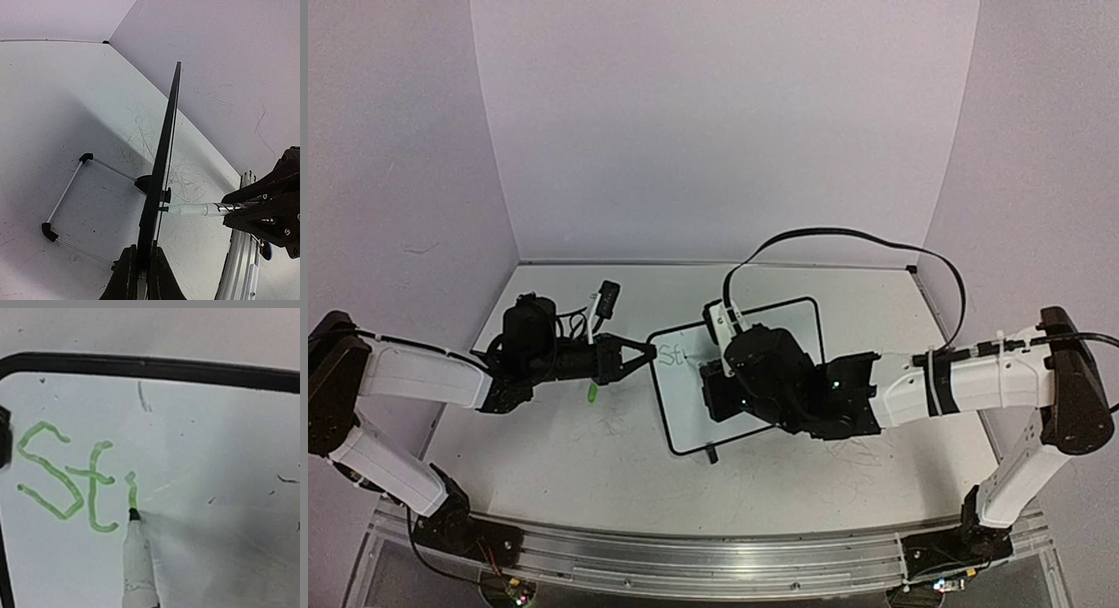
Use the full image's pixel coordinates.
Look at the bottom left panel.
Tell me if the white marker located at [139, 591] is beyond 5 centimeters from the camera. Answer: yes
Tell me if the green writing located at [64, 482] is beyond 10 centimeters from the camera. Answer: yes
Tell me if the spot at [6, 558] is beyond 10 centimeters from the camera. Answer: yes
Tell me if the spot at [198, 553] is beyond 30 centimeters from the camera. Answer: no
Tell me if the spot at [49, 353] is beyond 30 centimeters from the camera. Answer: no
Tell me if the spot at [25, 512] is beyond 20 centimeters from the camera. Answer: no
